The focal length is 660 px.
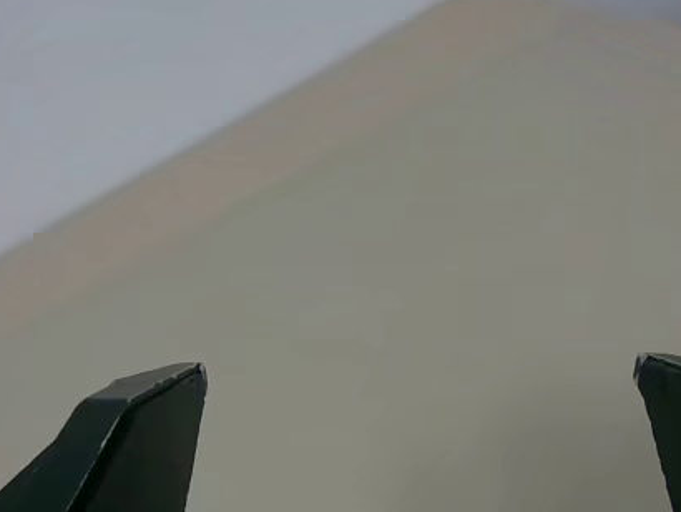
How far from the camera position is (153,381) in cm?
8.7

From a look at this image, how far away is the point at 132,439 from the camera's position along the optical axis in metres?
0.071

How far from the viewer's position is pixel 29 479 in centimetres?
6.4

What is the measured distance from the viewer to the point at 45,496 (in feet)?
0.201

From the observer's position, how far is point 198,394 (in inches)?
3.93

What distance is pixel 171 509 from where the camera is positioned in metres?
0.083
